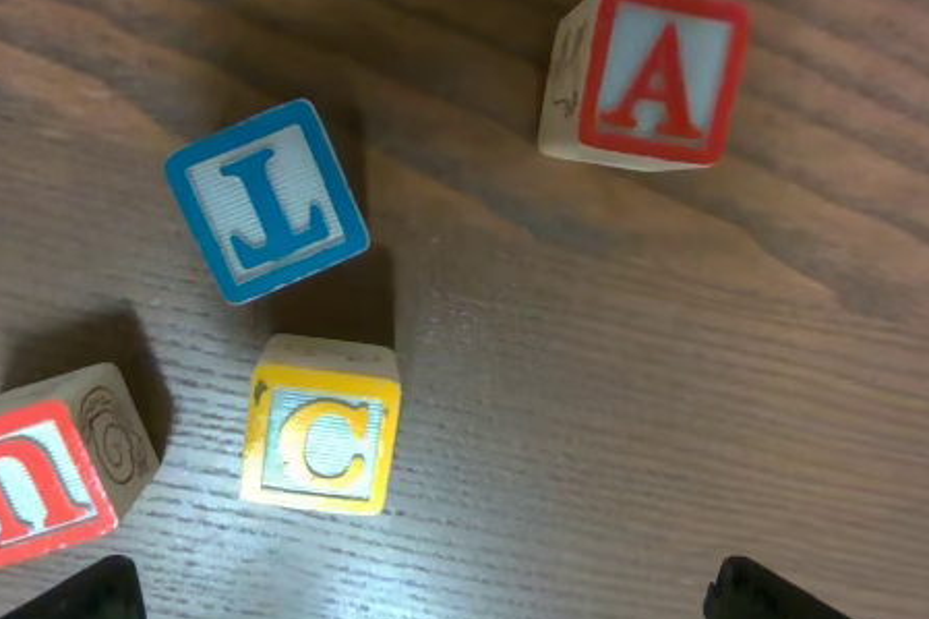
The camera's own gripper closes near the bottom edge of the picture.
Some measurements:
Which direction along each gripper axis, and how far, to get the fingertips on the block at (650, 77)?
=> 44 mm right / 64 mm up / 65 mm forward.
